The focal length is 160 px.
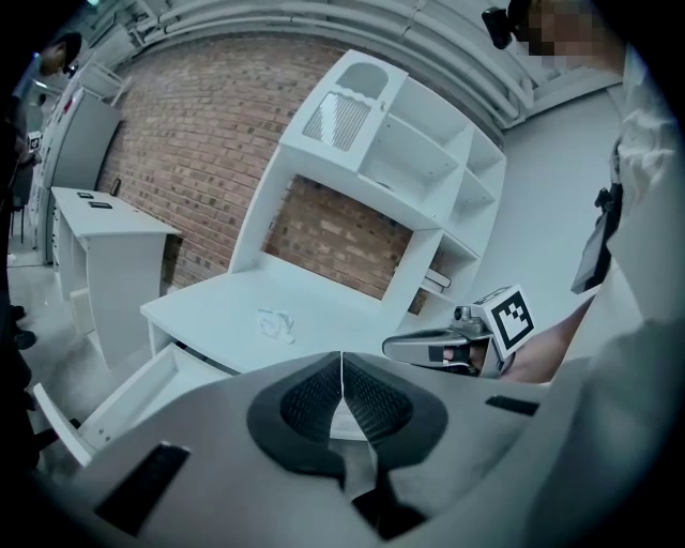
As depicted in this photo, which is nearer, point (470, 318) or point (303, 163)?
point (470, 318)

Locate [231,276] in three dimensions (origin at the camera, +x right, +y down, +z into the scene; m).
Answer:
(-0.397, 0.016, 0.525)

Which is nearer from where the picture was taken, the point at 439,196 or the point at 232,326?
the point at 232,326

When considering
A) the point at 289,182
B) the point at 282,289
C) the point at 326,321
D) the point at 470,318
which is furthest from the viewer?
the point at 289,182

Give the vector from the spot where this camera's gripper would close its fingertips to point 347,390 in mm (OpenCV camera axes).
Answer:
(-4, 23, -19)

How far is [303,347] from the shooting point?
35.8 cm

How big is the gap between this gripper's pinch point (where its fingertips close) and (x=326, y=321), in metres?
0.456

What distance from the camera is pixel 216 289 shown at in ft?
1.325

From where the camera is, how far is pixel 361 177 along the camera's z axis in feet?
1.736

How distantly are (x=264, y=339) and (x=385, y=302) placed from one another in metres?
0.632

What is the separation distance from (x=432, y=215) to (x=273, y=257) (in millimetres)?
792

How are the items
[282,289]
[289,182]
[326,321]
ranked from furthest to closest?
[289,182] → [282,289] → [326,321]

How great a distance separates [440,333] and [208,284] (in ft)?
1.882

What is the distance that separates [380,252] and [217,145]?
1181 millimetres

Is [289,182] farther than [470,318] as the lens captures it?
Yes

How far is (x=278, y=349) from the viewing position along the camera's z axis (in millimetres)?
315

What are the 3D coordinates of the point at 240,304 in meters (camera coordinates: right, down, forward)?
(-0.278, 0.089, 0.401)

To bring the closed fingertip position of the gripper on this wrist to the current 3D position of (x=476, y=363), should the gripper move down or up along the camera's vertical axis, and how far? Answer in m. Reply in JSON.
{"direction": "down", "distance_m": 0.052}

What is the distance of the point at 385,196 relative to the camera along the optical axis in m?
0.586

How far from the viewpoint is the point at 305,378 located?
0.068 metres

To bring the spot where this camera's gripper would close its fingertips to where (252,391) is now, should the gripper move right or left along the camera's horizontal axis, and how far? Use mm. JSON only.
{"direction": "left", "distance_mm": 45}

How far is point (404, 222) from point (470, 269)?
41.4 cm

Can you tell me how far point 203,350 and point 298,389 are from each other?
0.281 metres

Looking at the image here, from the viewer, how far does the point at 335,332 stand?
497mm

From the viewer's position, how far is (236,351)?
0.252 m

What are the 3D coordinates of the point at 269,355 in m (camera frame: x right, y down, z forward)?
(-0.142, 0.166, 0.284)

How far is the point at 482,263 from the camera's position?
935 mm
